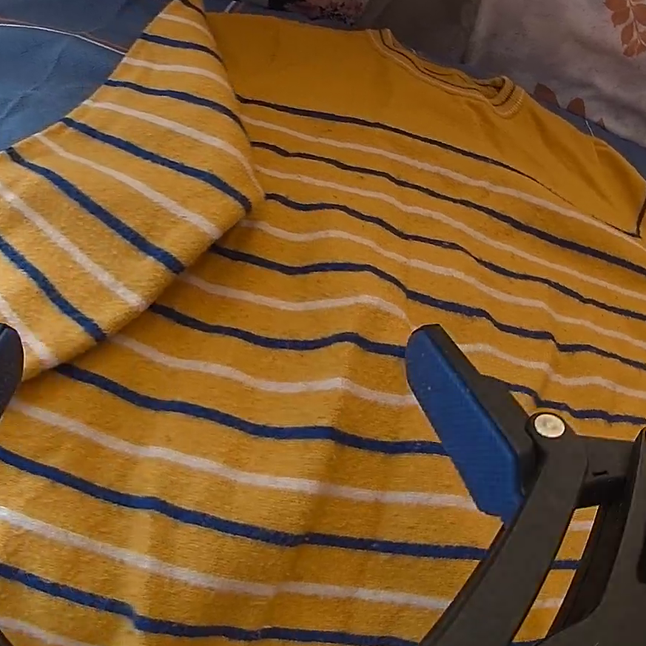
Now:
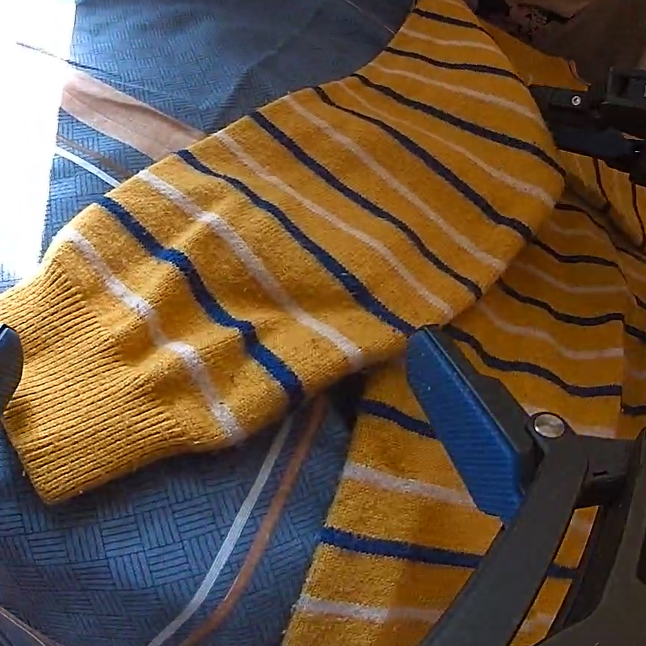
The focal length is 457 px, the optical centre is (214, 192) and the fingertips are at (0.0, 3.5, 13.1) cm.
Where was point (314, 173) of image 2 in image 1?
out of view
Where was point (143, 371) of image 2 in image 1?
out of view
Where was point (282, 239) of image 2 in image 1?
out of view
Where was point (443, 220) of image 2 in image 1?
[90, 259]
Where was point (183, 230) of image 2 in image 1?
out of view
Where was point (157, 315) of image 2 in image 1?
out of view
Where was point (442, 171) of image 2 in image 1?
[94, 209]
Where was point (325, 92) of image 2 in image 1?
[17, 151]
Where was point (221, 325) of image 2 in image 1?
out of view
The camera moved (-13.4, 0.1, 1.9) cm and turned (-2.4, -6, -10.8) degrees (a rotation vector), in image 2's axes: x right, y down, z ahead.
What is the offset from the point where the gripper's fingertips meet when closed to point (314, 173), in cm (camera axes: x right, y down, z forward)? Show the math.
In image 1: out of view, so can't triangulate
Depth ≈ 19.0 cm
Right of the camera = (x − centre x) × depth / focal length = (314 − 214) × 19.0 / 457 = 4.2 cm
Down from the camera = (y − centre y) × depth / focal length = (173 − 192) × 19.0 / 457 = -0.8 cm
Offset = (right, down, depth) − fingertips = (4.2, -0.8, 19.0) − (0.0, 3.5, 13.1) = (4.2, -4.3, 5.9) cm
Would closing now pinch that exact spot? no
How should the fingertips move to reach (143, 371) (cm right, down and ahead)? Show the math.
In image 1: out of view, so can't triangulate
Depth ≈ 11.8 cm
Right of the camera ≈ -2.0 cm
Down from the camera ≈ 4.9 cm
Offset = (right, down, depth) − fingertips = (-2.0, 4.9, 11.8) − (0.0, 3.5, 13.1) = (-2.0, 1.4, -1.3) cm
Would closing now pinch that exact spot? maybe
